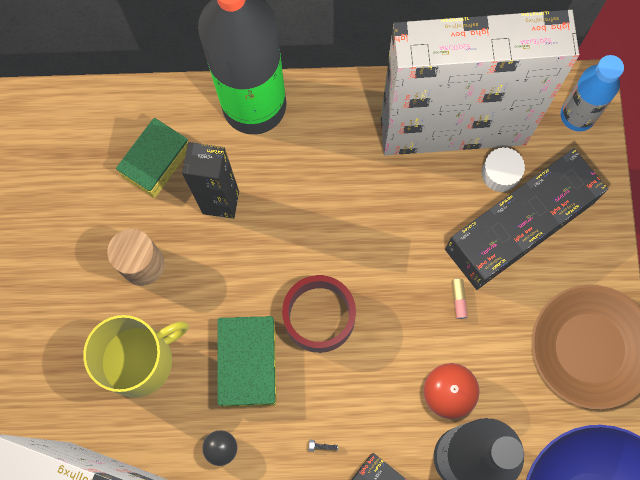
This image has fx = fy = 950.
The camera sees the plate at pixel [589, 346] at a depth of 1.20 meters.
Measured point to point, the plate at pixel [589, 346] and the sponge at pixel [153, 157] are 0.61 meters apart.
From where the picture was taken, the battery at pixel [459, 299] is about 1.20 meters away.
